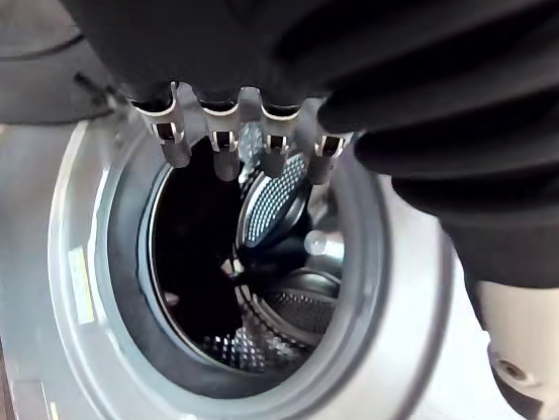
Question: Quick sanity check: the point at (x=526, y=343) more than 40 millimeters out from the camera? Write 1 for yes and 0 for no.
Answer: 1

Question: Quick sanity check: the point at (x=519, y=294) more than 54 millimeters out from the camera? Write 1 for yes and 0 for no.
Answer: 1

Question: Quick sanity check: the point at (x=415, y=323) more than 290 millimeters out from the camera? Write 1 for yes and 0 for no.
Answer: 0

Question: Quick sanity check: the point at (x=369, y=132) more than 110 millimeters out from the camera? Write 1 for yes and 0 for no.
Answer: 0

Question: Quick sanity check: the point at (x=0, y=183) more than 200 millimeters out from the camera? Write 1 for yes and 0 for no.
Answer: 1

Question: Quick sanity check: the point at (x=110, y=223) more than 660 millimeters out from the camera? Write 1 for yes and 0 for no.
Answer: 0

